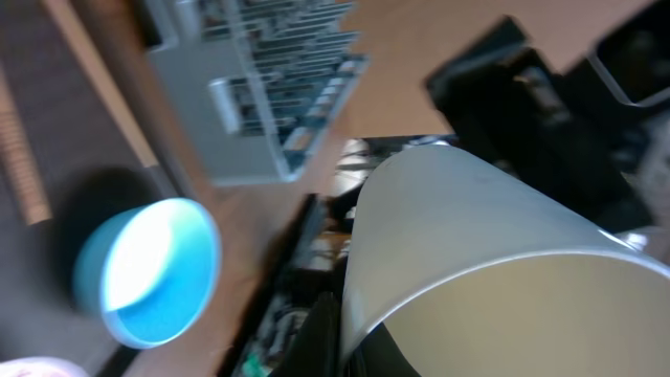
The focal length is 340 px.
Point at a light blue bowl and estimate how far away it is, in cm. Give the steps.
Pixel: (148, 266)
Opposite edges: (104, 223), (202, 310)
Apparent size = sqrt((202 - 104)^2 + (310 - 223)^2) = 131 px
True size: about 11.4 cm
Distance = focal length * true size / apparent size = 340 * 11.4 / 131 = 29.6 cm
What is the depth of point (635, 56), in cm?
17.0
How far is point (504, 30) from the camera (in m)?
0.184
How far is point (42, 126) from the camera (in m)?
0.235
